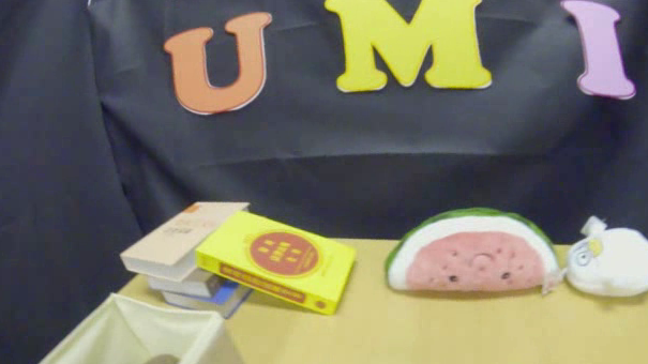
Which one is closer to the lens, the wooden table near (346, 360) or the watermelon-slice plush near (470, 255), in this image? The wooden table
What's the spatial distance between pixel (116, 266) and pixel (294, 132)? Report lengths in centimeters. About 76.3 centimeters
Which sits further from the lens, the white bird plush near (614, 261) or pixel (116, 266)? Pixel (116, 266)
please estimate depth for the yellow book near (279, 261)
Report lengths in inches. About 22.3 inches
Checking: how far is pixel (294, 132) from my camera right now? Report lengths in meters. About 0.859 meters
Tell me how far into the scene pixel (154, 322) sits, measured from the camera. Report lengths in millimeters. About 340 millimeters
